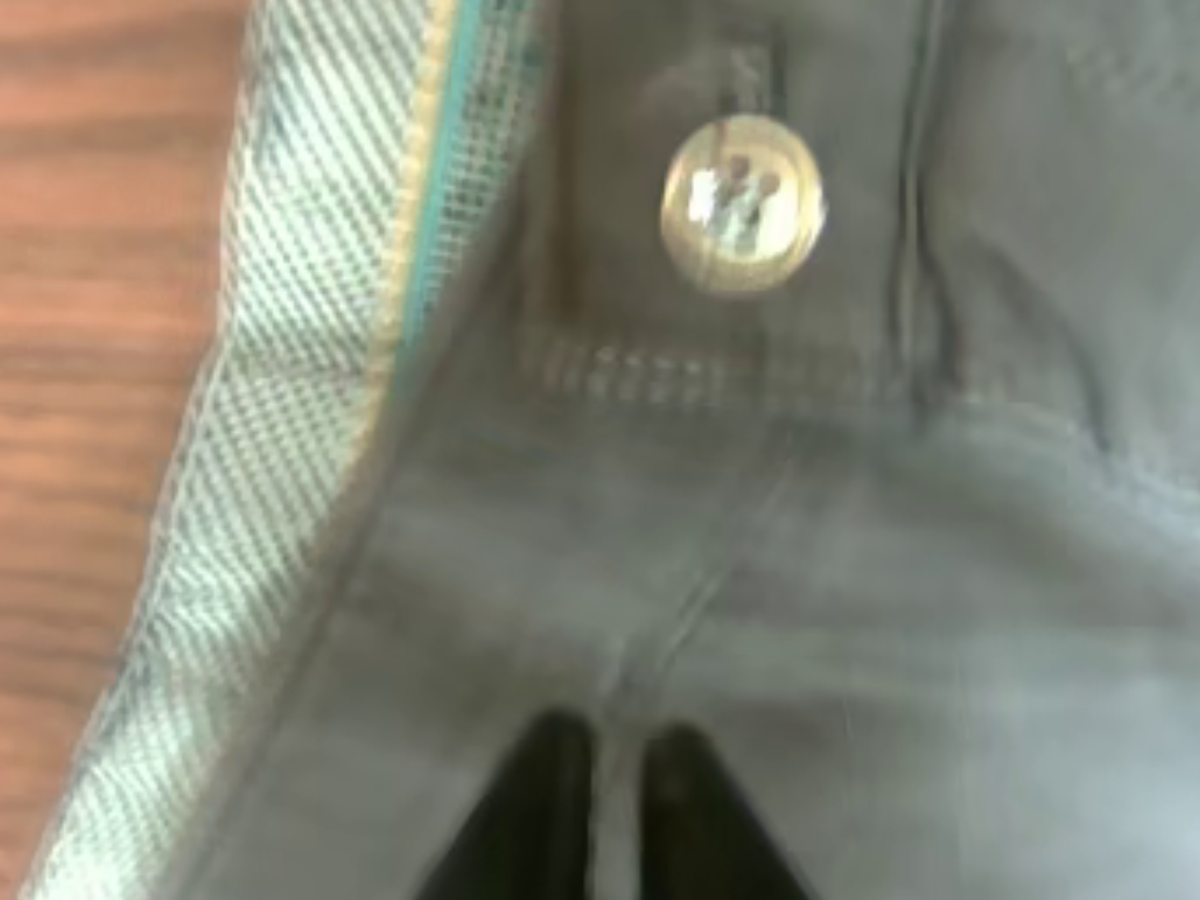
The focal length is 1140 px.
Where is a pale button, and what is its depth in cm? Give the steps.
Position in the image: (746, 204)
Opposite edges: (741, 113), (741, 292)
Span in the image = 292 - 113 = 179 px
Actual span ≈ 1.9 cm
Distance = focal length × actual span / span in the image = 1140 × 1.9 / 179 = 12.1 cm
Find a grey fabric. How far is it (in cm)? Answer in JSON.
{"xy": [1180, 432], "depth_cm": 12.3}
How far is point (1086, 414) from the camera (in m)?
0.12
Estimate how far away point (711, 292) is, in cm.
12.4
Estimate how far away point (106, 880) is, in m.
0.15
